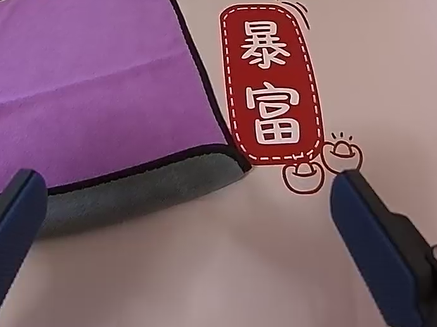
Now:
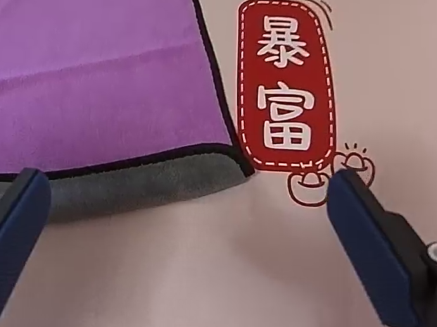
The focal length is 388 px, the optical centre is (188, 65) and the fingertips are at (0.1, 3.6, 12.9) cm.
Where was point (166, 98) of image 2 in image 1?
[159, 107]
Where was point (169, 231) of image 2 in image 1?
[176, 232]
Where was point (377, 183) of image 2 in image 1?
[363, 166]
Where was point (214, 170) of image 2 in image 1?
[213, 170]
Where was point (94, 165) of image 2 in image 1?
[100, 176]
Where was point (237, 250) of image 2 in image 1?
[240, 242]
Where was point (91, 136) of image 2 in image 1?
[92, 149]
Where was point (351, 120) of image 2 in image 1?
[336, 113]
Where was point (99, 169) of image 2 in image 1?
[106, 179]
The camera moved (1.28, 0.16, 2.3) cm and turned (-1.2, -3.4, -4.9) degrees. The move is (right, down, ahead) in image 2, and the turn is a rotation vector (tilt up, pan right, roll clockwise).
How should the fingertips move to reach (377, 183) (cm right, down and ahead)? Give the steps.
In image 1: (363, 166)
Lens distortion: too large to triangulate
Depth by eye ≈ 30.7 cm
Right of the camera ≈ 16.9 cm
Down from the camera ≈ 10.6 cm
From the fingertips = (right, down, depth) − fingertips = (16.9, 10.6, 30.7) − (0.1, 3.6, 12.9) = (16.8, 7.0, 17.8) cm
Would closing now pinch that exact spot? no
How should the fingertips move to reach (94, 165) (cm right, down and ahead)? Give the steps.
In image 1: (100, 176)
Lens distortion: small
Without the rotation = (100, 176) rotated by (1.2, 3.4, 4.9) degrees = (116, 159)
Parallax in x = 116 − 94 = 22 px
Pixels from centre = 116 − 188 = -72 px
Depth = (focal length × move right − pixels from centre × move ahead) / parallax = (388 × 1.28 − (-72) × 2.3) / 22 = (496.64 − (-165.6)) / 22 = 662.24 / 22 = 30.1 cm
Right of the camera ≈ -7.6 cm
Down from the camera ≈ 8.1 cm
From the fingertips = (right, down, depth) − fingertips = (-7.6, 8.1, 30.1) − (0.1, 3.6, 12.9) = (-7.7, 4.5, 17.2) cm
Would closing now pinch that exact spot? no
